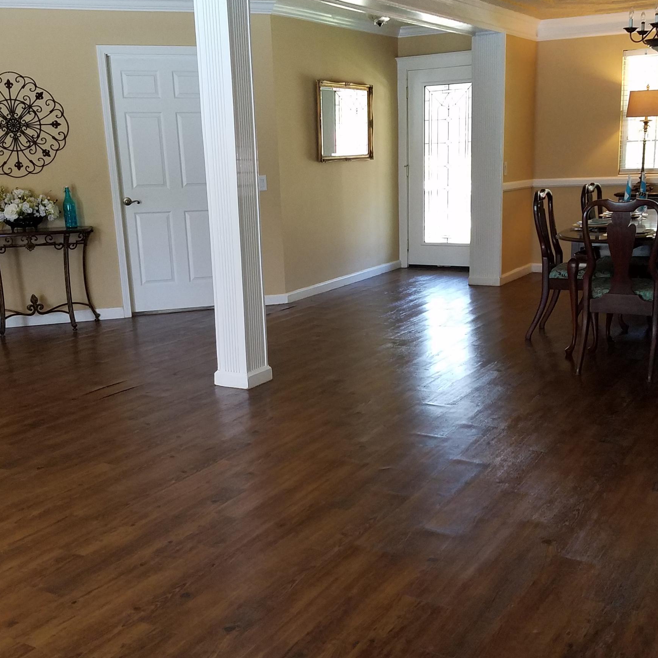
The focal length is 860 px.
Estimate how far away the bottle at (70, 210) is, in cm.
653.5
